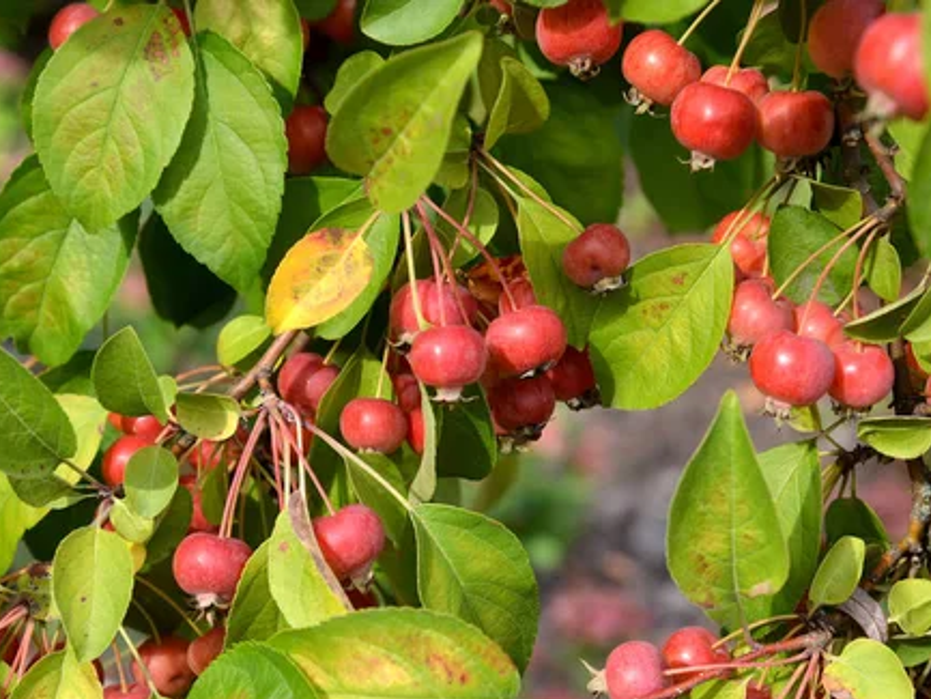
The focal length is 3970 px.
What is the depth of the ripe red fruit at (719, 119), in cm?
93.5
